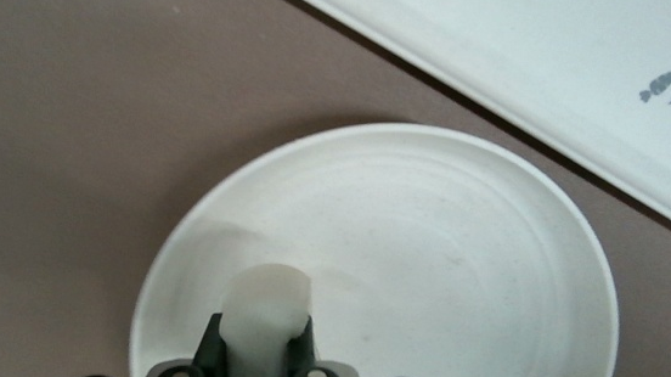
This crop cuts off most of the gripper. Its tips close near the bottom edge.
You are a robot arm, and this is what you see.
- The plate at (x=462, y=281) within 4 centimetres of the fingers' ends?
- No
